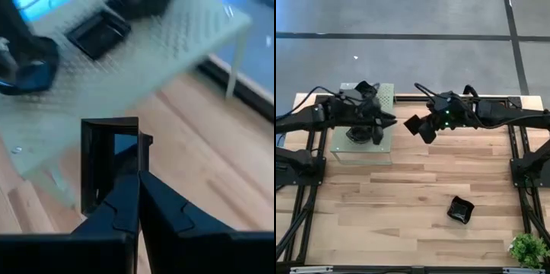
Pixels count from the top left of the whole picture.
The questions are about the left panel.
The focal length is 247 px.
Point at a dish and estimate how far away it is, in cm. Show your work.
Pixel: (98, 34)
Endpoints: (79, 48), (119, 17)
Size in pixels = sqrt((119 - 79)^2 + (48 - 17)^2) = 51 px
Physical size: about 6.5 cm
Depth = focal length * physical size / size in pixels = 247 * 6.5 / 51 = 31.5 cm
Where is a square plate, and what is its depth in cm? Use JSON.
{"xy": [109, 163], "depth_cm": 14.4}
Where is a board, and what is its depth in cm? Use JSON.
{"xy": [173, 53], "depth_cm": 28.5}
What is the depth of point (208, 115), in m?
0.408
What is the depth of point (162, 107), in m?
0.433
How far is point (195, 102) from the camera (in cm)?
42.4
